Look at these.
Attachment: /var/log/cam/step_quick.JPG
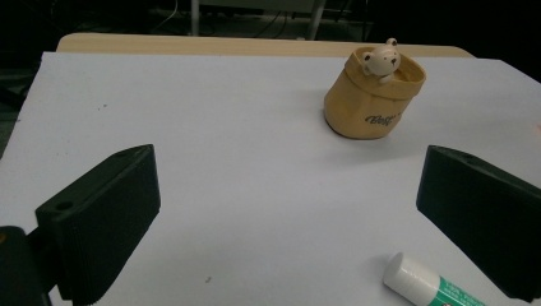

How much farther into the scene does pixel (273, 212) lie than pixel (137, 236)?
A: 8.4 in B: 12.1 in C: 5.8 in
C
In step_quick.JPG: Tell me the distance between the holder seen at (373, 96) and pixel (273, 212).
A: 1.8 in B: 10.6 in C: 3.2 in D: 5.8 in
D
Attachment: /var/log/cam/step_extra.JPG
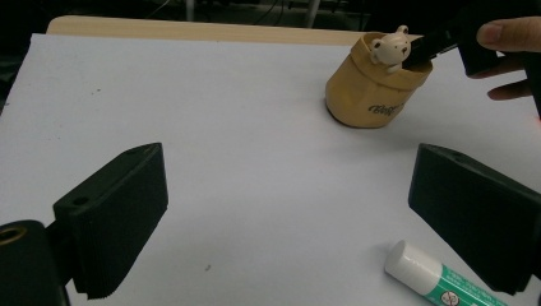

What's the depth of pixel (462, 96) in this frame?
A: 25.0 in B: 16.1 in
B
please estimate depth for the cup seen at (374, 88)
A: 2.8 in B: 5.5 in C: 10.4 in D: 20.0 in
C
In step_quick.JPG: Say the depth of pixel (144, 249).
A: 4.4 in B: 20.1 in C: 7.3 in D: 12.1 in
C
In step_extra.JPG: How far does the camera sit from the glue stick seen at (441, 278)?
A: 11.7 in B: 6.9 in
B
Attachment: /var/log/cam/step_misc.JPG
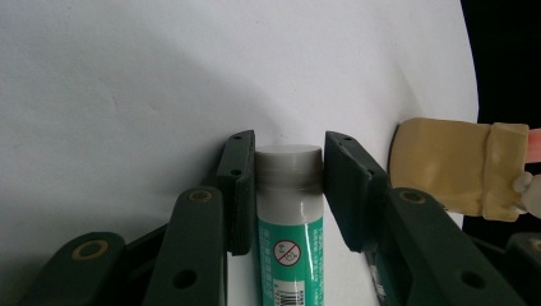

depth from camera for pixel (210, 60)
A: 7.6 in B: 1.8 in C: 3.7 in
C
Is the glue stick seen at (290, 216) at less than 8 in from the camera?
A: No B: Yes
B
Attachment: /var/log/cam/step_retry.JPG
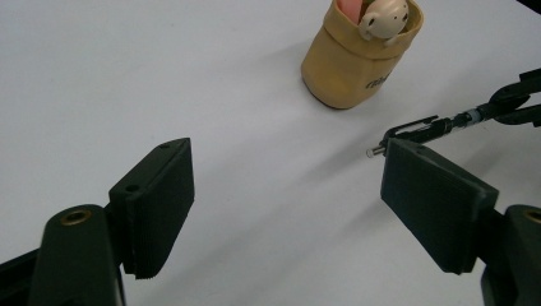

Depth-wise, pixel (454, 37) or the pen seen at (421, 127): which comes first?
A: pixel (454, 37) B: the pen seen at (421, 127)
B
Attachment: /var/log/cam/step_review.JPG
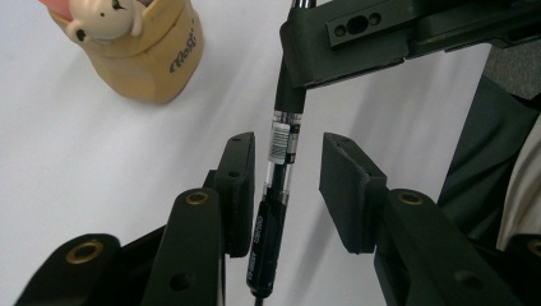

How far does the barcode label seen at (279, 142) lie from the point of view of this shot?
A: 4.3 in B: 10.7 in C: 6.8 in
A
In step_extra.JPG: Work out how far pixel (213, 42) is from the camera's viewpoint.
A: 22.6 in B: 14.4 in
B
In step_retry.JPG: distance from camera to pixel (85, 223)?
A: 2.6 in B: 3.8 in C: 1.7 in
A
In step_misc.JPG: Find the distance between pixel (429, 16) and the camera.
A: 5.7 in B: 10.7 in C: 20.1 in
B
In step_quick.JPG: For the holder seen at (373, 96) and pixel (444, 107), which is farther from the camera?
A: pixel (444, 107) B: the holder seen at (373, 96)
A
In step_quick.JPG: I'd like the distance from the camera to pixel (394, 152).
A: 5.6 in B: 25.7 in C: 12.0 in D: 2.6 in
C
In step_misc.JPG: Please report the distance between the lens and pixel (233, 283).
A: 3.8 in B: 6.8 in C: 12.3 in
A
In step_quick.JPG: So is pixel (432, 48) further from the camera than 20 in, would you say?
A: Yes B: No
A
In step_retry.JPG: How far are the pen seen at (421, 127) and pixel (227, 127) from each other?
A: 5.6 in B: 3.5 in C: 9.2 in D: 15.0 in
A
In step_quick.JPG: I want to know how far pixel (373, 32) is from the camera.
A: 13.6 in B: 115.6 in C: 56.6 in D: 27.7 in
C
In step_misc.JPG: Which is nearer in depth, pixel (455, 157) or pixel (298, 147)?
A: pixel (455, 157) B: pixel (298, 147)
B
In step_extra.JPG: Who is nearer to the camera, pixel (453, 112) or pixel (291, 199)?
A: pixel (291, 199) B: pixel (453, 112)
A
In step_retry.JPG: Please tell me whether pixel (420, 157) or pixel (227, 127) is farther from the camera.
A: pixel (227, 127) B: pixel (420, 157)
A
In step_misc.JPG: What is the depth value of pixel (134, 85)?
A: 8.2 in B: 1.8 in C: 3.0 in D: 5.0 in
C
